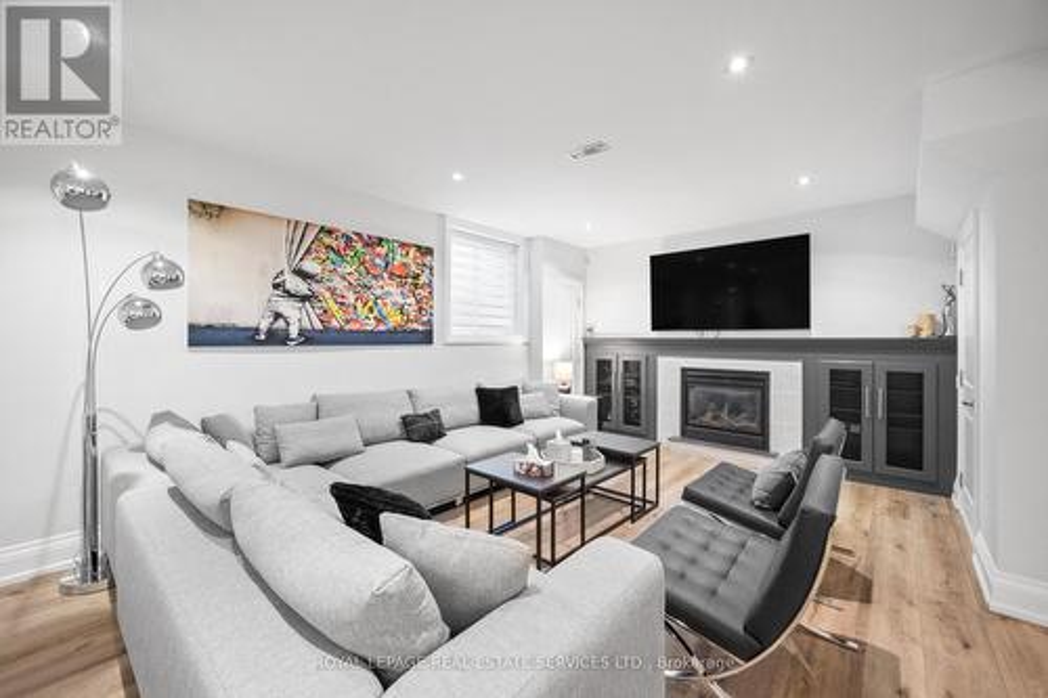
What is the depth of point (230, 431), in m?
2.764
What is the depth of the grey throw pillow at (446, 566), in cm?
108.0
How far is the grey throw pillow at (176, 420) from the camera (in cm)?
261.7
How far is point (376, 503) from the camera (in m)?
1.379
